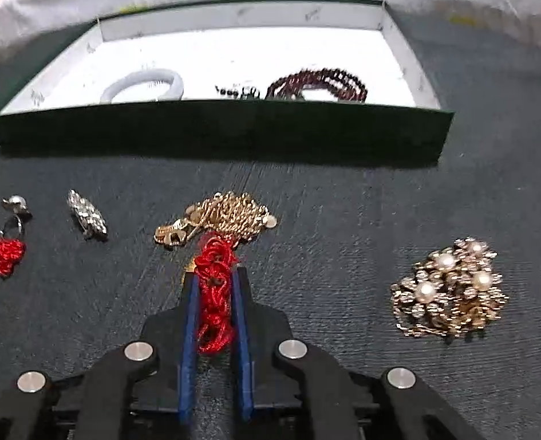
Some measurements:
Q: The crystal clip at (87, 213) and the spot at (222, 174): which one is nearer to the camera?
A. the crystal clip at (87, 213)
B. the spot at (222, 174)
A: A
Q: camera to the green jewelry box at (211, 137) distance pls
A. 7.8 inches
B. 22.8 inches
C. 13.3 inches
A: A
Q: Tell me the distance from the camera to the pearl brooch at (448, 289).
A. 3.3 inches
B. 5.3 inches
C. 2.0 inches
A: B
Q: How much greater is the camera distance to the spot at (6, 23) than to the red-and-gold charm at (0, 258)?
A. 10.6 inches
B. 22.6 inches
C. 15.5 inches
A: C
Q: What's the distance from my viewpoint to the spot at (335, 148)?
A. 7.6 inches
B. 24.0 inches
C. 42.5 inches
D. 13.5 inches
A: A
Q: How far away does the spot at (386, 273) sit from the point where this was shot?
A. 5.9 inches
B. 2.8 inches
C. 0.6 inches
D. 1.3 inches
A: A
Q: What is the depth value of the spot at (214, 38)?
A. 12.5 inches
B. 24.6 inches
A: A
